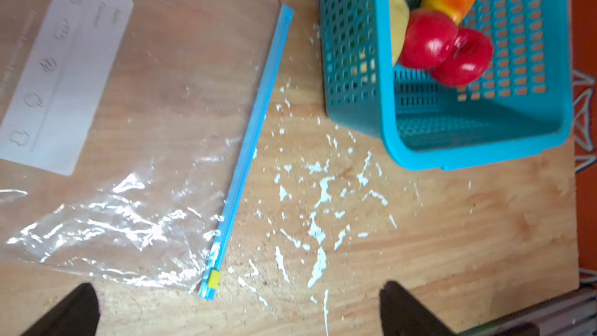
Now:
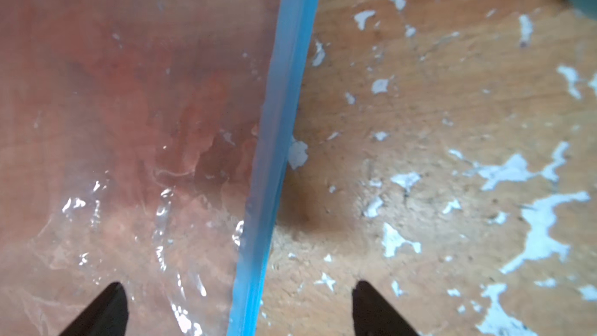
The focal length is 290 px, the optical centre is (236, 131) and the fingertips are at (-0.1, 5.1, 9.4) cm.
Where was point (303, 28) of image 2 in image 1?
[261, 105]
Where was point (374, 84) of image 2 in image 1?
[280, 130]
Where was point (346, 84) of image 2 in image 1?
[272, 128]
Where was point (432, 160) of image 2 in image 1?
[296, 160]
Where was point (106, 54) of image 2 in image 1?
[180, 95]
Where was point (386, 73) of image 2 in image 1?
[284, 127]
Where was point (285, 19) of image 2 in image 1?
[258, 103]
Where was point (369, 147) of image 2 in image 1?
[277, 153]
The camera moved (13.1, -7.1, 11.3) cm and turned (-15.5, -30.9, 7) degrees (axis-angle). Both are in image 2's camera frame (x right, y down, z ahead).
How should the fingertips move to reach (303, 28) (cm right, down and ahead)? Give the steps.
Match in image 1: (261, 105)
Lens distortion: small
Without the rotation = (261, 105) rotated by (15.5, 30.9, -7) degrees = (445, -12)
Disparity in x = 445 - 303 = 142 px
Pixels from centre = 445 - 236 = 209 px
Depth = (focal length * move right - pixels from centre * move ahead) / disparity = (290 * 13.1 - 209 * 11.3) / 142 = (3799 - 2361.7) / 142 = 1437.3 / 142 = 10.1 cm
Right of the camera: about 2.3 cm
Down from the camera: about -3.4 cm
From the fingertips = (right, down, depth) - fingertips = (2.3, -3.4, 10.1) - (-0.1, 5.1, 9.4) = (2.4, -8.5, 0.7) cm
Would closing now pinch that exact spot? no
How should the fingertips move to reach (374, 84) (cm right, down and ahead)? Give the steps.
Match in image 1: (280, 130)
Lens distortion: small
Without the rotation = (280, 130) rotated by (15.5, 30.9, -7) degrees = (477, 16)
Disparity in x = 477 - 374 = 103 px
Pixels from centre = 477 - 236 = 241 px
Depth = (focal length * move right - pixels from centre * move ahead) / disparity = (290 * 13.1 - 241 * 11.3) / 103 = (3799 - 2723.3) / 103 = 1075.7 / 103 = 10.4 cm
Right of the camera = (x - centre x) * depth / focal length = (374 - 236) * 10.4 / 290 = 4.9 cm
Down from the camera = (y - centre y) * depth / focal length = (84 - 131) * 10.4 / 290 = -1.7 cm
From the fingertips = (right, down, depth) - fingertips = (4.9, -1.7, 10.4) - (-0.1, 5.1, 9.4) = (5.0, -6.8, 1.0) cm
Would closing now pinch that exact spot? no
